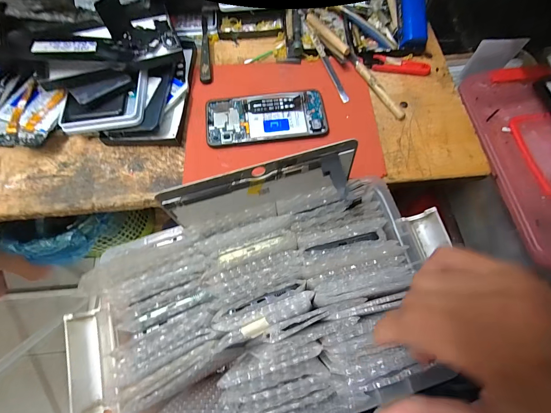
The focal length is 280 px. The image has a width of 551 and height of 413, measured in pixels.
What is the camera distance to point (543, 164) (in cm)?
37.8

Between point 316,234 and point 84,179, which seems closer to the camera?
point 316,234

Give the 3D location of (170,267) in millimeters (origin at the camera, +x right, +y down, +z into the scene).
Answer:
(-100, 58, 268)

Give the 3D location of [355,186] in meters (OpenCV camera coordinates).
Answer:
(0.060, -0.015, 0.209)

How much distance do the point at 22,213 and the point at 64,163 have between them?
0.248 feet

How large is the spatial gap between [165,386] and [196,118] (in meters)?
0.305

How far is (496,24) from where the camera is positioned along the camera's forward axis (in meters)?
0.636

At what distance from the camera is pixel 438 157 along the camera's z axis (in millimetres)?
361

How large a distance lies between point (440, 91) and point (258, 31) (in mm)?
290

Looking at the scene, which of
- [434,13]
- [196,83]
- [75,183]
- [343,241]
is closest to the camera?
[343,241]

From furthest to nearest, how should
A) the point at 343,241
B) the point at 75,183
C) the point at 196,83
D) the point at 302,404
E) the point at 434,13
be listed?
1. the point at 434,13
2. the point at 196,83
3. the point at 75,183
4. the point at 343,241
5. the point at 302,404

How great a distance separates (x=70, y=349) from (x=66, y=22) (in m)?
0.431

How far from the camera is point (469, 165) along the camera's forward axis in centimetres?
35.7

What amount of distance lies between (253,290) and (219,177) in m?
0.108

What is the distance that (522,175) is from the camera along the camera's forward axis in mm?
377

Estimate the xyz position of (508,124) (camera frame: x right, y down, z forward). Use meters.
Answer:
(0.341, -0.120, 0.413)

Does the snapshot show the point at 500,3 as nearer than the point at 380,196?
No

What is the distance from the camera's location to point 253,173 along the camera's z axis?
224mm

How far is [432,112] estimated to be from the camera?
1.269ft

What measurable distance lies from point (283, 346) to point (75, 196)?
0.305 meters

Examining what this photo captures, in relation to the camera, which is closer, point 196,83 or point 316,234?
point 316,234

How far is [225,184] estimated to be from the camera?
8.84 inches

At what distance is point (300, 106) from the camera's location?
0.378 m
